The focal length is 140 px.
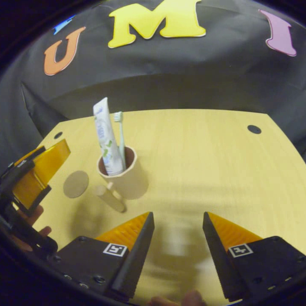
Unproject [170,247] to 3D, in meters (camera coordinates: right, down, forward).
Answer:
(0.022, 0.194, 0.192)

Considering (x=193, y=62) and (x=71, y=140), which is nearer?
(x=193, y=62)

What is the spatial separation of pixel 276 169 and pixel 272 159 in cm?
4.1

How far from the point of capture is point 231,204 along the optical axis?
23.0 cm

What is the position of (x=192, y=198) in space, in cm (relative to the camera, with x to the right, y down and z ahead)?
(8.0, 10.9, 26.3)

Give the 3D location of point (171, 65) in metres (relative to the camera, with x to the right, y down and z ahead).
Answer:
(0.046, -0.352, 0.388)

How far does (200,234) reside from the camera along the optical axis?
7.88 inches

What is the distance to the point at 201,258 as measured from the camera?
0.16 meters

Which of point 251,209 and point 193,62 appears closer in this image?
point 251,209

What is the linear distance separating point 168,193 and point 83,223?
0.732ft

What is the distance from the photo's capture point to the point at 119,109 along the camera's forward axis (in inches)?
23.48

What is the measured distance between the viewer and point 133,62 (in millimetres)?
406

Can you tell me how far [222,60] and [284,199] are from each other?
1.696 feet

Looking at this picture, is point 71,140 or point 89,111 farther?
point 89,111

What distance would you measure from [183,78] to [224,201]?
1.531ft

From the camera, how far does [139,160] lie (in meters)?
0.38

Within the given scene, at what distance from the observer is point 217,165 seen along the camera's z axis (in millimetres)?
314

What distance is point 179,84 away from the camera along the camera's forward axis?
0.45 metres

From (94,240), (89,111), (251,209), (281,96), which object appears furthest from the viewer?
(89,111)

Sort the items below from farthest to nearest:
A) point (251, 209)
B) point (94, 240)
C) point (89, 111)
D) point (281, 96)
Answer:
point (89, 111), point (281, 96), point (251, 209), point (94, 240)

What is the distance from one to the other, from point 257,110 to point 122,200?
627 mm

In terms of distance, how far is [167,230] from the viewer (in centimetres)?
22.1

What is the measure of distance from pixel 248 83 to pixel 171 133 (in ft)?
1.22
